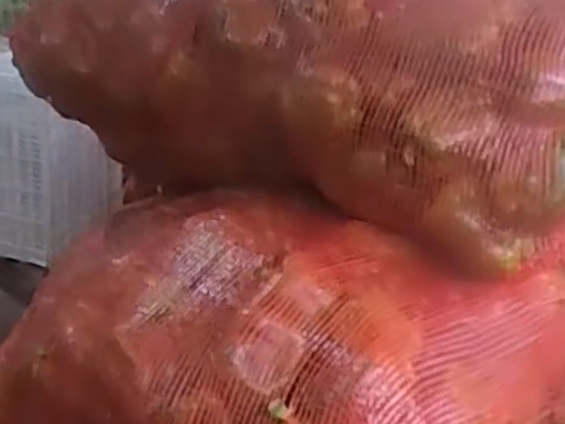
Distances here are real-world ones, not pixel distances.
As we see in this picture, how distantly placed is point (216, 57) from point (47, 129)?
116.2cm

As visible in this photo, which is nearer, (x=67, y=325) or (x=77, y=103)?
(x=67, y=325)

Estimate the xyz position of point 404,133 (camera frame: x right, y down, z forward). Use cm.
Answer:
(11.3, -7.3, 77.8)

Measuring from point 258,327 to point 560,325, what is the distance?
31.1cm

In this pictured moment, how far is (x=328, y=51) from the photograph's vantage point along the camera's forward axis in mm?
813

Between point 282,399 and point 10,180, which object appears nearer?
point 282,399

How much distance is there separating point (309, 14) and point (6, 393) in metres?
0.556

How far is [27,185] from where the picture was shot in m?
2.004

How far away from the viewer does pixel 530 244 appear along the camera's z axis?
2.649ft

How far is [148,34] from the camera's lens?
0.963 m

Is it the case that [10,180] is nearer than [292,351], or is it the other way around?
[292,351]

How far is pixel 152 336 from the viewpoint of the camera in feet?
2.475

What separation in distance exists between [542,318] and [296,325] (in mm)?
254

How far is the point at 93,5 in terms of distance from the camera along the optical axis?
1.048 metres

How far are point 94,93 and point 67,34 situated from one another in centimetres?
9.8

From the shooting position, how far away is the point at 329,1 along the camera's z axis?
2.686 feet

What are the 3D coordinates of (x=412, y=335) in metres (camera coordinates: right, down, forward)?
(0.107, 0.101, 0.697)

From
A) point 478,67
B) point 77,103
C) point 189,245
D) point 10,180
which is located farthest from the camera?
point 10,180

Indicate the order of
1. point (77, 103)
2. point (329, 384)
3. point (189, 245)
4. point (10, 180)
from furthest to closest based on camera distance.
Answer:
point (10, 180) > point (77, 103) > point (189, 245) > point (329, 384)

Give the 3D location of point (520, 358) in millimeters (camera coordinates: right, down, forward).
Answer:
(214, 131, 763)

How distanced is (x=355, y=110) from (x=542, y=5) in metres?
0.208

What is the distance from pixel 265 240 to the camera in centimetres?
89.3

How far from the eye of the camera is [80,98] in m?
1.036
